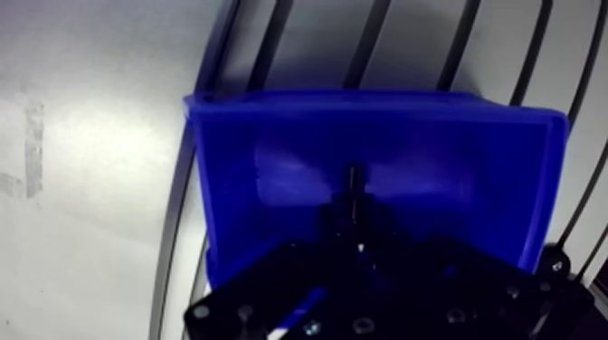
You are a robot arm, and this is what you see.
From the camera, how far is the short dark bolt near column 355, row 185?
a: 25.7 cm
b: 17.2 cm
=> b
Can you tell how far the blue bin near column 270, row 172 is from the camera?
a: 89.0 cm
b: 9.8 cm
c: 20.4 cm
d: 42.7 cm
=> c
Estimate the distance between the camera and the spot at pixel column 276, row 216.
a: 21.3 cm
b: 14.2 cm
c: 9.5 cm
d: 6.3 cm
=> a
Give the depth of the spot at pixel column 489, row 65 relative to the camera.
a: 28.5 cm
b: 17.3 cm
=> b
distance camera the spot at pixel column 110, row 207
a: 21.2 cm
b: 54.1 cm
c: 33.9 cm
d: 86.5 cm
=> a
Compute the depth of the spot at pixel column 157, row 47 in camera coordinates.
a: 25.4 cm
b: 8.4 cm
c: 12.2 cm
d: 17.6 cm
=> d
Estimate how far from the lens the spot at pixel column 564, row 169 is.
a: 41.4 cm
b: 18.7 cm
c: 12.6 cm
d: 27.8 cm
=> b
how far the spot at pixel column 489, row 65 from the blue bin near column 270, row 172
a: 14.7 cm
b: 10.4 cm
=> a
